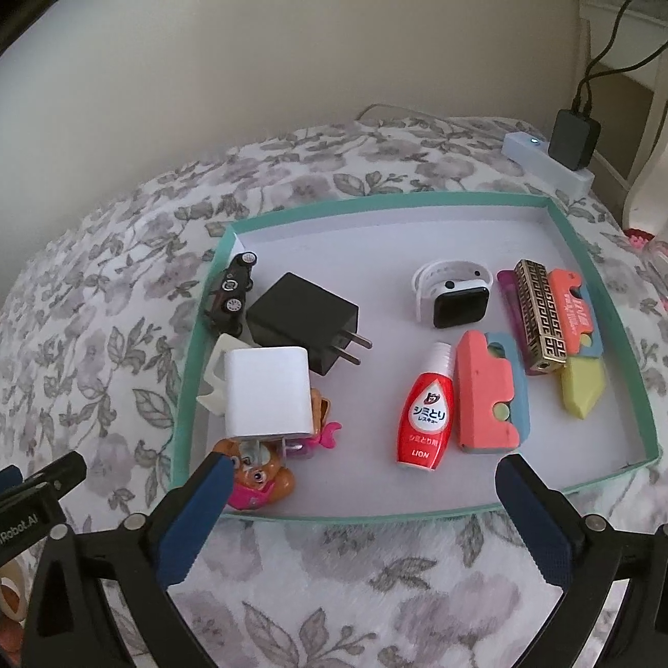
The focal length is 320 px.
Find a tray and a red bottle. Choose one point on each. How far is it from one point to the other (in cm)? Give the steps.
Tray: pixel (363, 249), depth ≈ 24.7 cm
Red bottle: pixel (426, 421), depth ≈ 16.2 cm
Difference across the image ≈ 12.7 cm
Depth difference = 24.7 − 16.2 = 8.5 cm
Straight-line distance = √(difference across the image² + depth difference²) = √(12.7² + 8.5²) = 15.3 cm
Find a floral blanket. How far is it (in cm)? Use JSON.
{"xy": [126, 314], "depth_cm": 26.6}
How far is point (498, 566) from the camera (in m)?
0.140
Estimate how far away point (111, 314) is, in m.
0.271
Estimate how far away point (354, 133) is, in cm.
36.0
